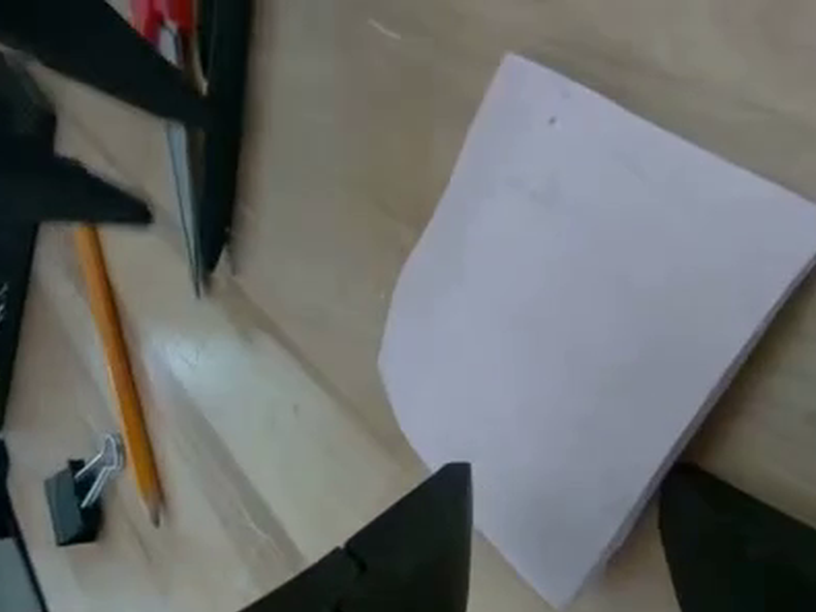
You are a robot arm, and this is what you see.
> Select true or false: in the wrist camera view, the gripper is to the left of the orange pencil at pixel column 102, row 280.
[A] true
[B] false
B
> To slide the black binder clip at pixel column 75, row 486 to the horizontal centre of the photo, which way should it move, left or right?
[A] left
[B] right
B
